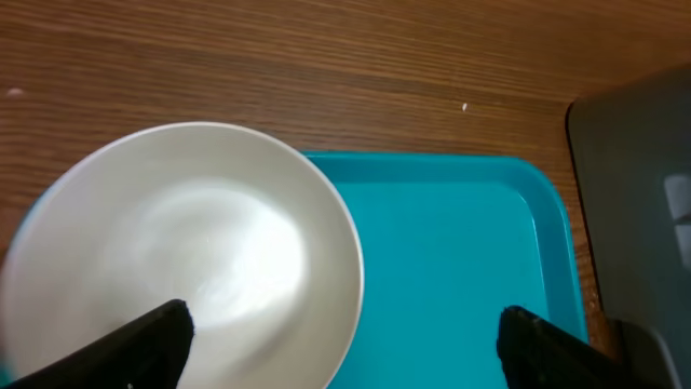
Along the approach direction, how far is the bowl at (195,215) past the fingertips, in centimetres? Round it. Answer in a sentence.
Looking down the gripper's axis, the fingertips are behind the bowl by 7 cm.
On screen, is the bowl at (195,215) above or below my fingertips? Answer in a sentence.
In the picture, the bowl at (195,215) is above the fingertips.
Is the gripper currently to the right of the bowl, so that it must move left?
Yes.
